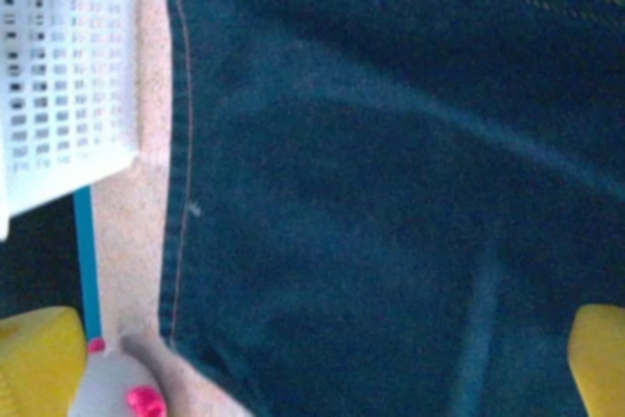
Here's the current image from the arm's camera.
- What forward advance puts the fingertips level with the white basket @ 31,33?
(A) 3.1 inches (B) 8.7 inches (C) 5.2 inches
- (B) 8.7 inches
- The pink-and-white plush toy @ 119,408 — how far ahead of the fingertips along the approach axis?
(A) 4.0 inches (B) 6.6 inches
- (B) 6.6 inches
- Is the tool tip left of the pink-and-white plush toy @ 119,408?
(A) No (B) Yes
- (A) No
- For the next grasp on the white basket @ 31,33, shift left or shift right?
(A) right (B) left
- (B) left
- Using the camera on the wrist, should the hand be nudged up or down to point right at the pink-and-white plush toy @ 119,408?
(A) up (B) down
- (B) down
